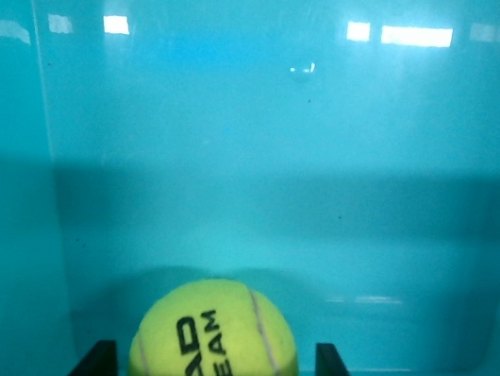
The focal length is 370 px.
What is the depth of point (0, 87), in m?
0.130
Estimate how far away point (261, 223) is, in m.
0.171
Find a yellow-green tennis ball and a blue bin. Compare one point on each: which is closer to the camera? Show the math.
Yellow-green tennis ball: at (212, 372), depth ≈ 12.7 cm
Blue bin: at (327, 150), depth ≈ 16.3 cm
Compare the depths: 12.7 < 16.3
Closer to the camera: yellow-green tennis ball
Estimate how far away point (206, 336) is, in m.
0.130
